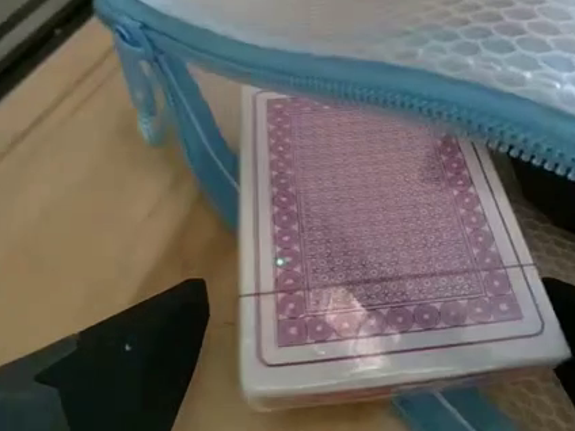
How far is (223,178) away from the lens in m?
0.13

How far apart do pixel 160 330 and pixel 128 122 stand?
0.10 metres

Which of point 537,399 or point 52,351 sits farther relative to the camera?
point 537,399

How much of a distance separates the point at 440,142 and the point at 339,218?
35 mm

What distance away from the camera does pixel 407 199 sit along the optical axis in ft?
0.34

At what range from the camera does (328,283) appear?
9.2 cm

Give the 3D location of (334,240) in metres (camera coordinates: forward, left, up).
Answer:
(0.098, -0.011, -0.006)

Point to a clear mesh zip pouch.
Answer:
(495, 60)

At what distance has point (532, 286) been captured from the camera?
0.286 ft

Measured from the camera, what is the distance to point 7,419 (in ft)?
0.17

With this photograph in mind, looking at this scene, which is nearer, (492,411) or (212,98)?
(492,411)

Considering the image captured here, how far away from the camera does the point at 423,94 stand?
0.08m

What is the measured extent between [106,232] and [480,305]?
10.4 centimetres

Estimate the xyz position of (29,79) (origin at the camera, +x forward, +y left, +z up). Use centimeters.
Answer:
(17.9, 9.8, 5.2)

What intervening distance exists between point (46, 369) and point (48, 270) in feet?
0.23

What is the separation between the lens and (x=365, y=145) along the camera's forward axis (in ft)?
0.37

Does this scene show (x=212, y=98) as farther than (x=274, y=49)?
Yes

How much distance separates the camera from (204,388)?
0.10m
